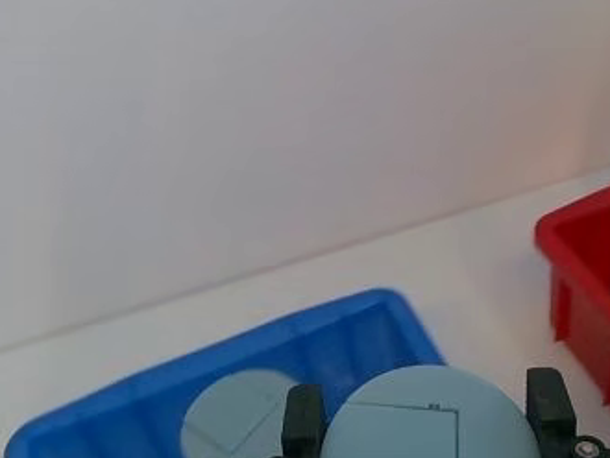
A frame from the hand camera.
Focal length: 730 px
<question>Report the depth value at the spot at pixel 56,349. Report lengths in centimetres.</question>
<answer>Somewhere near 45.2 centimetres.</answer>
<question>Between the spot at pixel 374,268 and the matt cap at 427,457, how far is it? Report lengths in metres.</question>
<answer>That's roughly 0.297 metres.</answer>
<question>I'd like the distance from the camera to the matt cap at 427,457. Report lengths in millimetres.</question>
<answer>I'd say 164 millimetres.</answer>
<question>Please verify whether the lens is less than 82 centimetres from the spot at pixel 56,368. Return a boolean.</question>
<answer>True</answer>
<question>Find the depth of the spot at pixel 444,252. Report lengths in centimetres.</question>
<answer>I'd say 46.1 centimetres.</answer>
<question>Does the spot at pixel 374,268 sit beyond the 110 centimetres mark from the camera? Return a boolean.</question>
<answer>False</answer>
